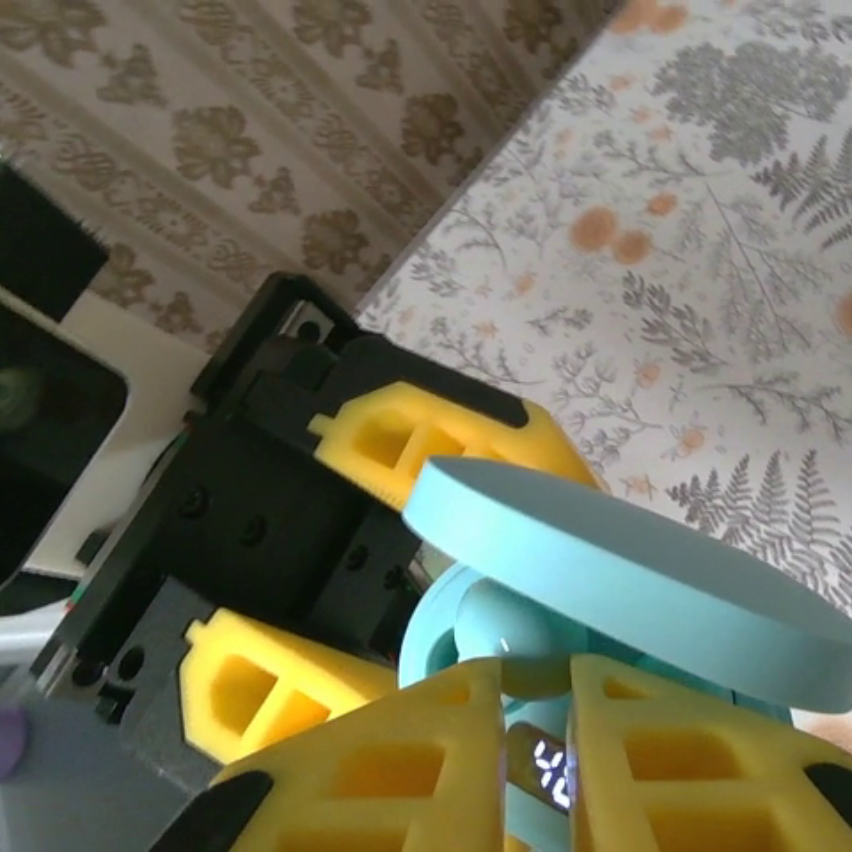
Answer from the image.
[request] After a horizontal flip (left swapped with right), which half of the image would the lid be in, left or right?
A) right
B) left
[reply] B
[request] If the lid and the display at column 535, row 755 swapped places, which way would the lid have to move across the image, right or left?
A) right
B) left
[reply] B
